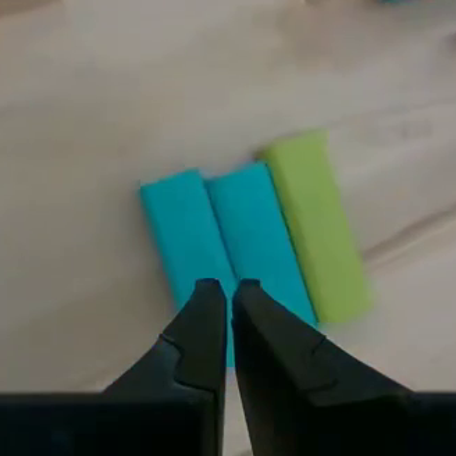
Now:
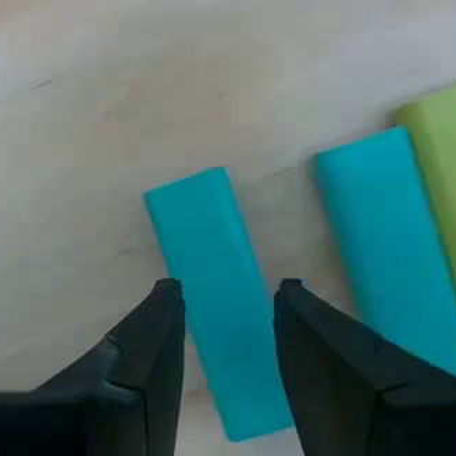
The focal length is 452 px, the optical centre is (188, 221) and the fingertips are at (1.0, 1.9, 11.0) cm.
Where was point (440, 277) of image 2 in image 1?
[292, 265]
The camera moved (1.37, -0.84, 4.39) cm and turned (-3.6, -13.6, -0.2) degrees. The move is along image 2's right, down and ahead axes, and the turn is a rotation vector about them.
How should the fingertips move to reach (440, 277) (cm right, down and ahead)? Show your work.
In image 1: (292, 265)
Lens distortion: small
With the camera's turn undone = (292, 265) rotated by (3.6, 13.6, 0.2) degrees = (413, 240)
Shift in y = 240 − 277 = -37 px
Pixels from centre = 240 − 221 = 19 px
Depth = (focal length × move down − pixels from centre × move ahead) / shift = (452 × (-0.84) − 19 × 4.39) / (-37) = (-379.68 − 83.41) / (-37) = -463.09 / (-37) = 12.5 cm
Right of the camera = (x − centre x) × depth / focal length = (440 − 188) × 12.5 / 452 = 7.0 cm
Down from the camera = (y − centre y) × depth / focal length = (277 − 221) × 12.5 / 452 = 1.5 cm
Offset = (right, down, depth) − fingertips = (7.0, 1.5, 12.5) − (1.0, 1.9, 11.0) = (6.0, -0.4, 1.5) cm
If I closed now, would that point be between the fingertips? no
